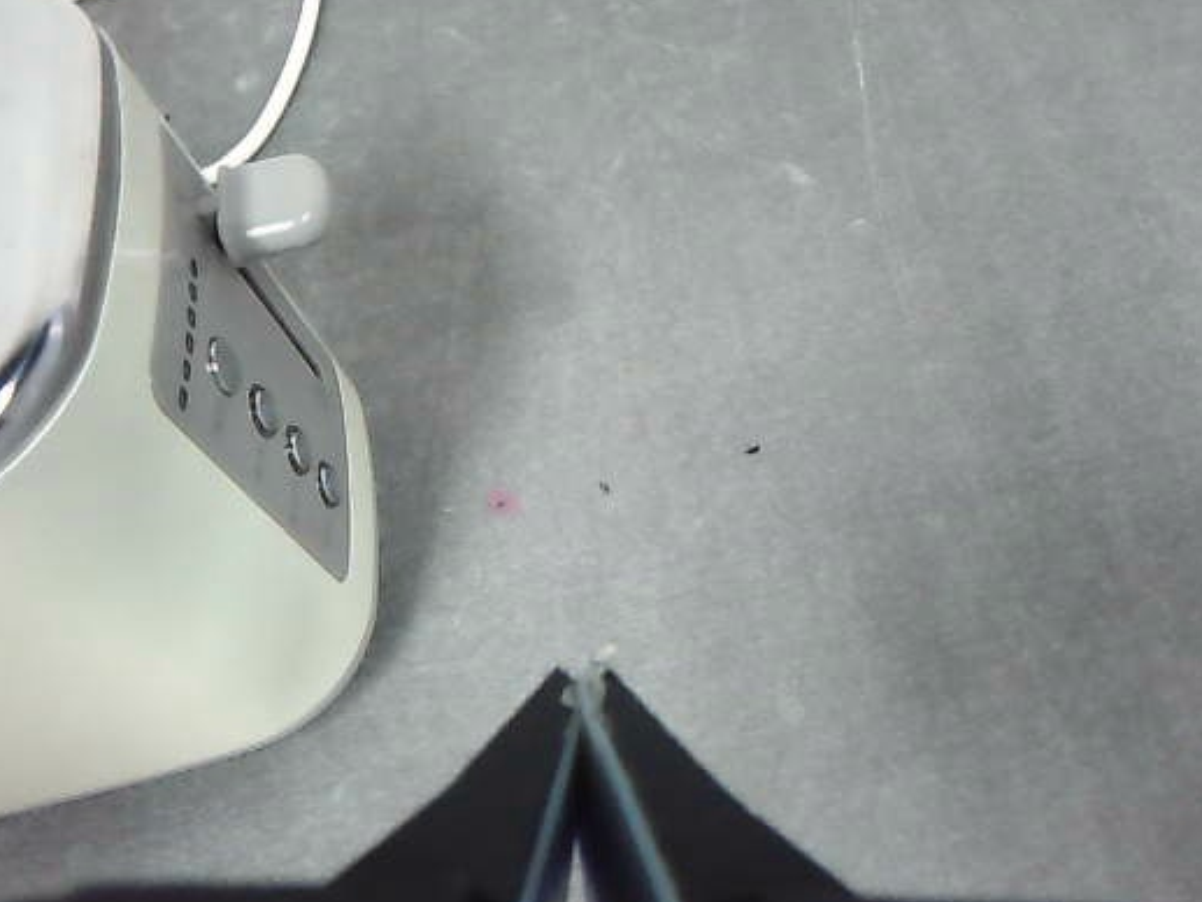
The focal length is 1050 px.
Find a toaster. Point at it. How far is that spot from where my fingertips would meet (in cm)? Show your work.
Where the fingertips would meet: at (598, 689), depth ≈ 13.4 cm
Toaster: at (108, 570), depth ≈ 22.9 cm
Forward = object depth - fingertip depth = 22.9 - 13.4 = 9.5 cm
Right of the fingertips ≈ -10.7 cm
Down from the fingertips ≈ -0.8 cm
Distance = √(forward² + right² + down²) = √(9.5² + (-10.7)² + (-0.8)²) = 14.3 cm
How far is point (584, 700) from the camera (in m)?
0.118
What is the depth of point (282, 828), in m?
0.330
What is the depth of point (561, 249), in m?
0.416
